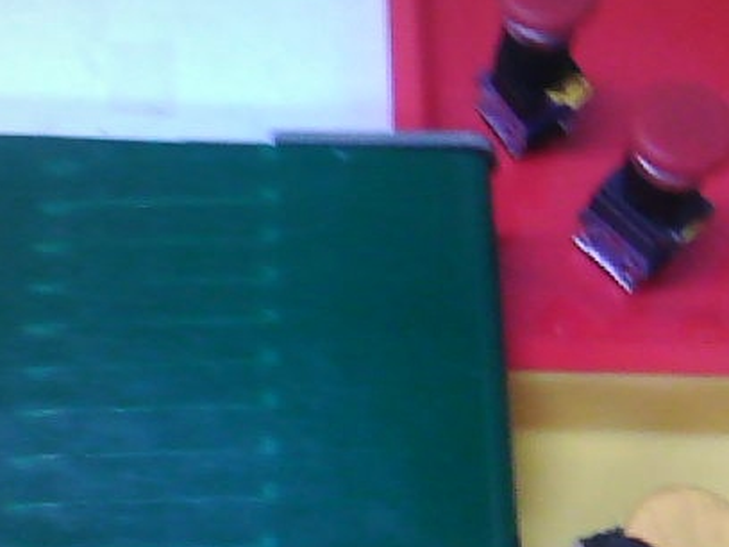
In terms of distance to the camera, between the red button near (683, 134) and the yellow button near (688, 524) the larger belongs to the red button.
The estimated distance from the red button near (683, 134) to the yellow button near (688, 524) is 5 inches.
